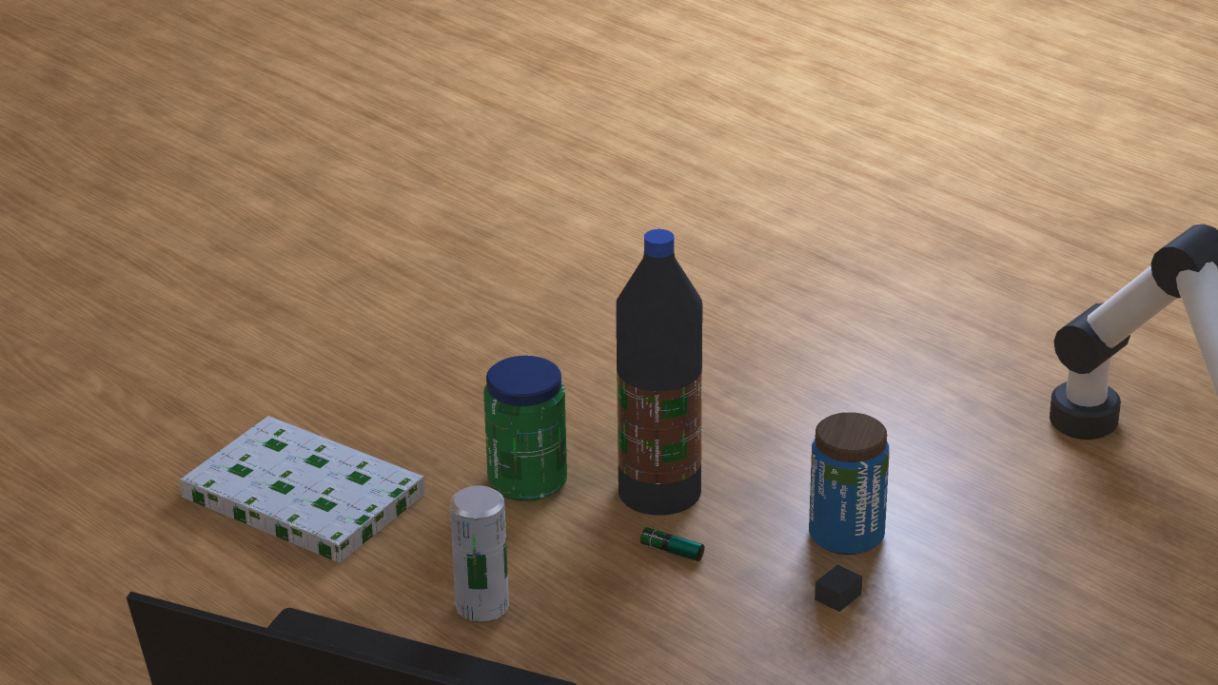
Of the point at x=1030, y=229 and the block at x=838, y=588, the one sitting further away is the point at x=1030, y=229.
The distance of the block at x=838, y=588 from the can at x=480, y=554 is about 0.4m.
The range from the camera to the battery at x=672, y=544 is 2.6m.
